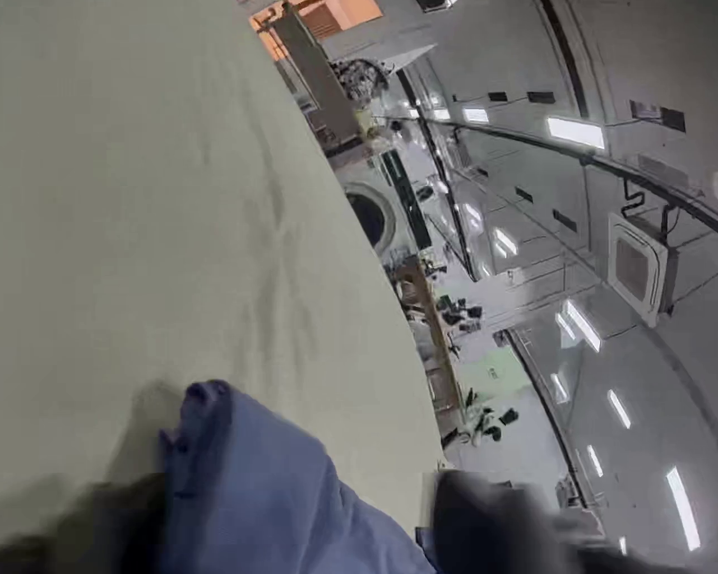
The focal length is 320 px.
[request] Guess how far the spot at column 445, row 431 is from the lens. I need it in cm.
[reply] 417.5 cm.
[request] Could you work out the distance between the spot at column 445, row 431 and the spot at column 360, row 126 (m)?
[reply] 4.091 m.
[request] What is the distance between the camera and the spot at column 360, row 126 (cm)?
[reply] 149.4 cm.
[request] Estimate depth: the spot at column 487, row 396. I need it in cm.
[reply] 485.4 cm.
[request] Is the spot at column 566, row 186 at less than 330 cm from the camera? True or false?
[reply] False.
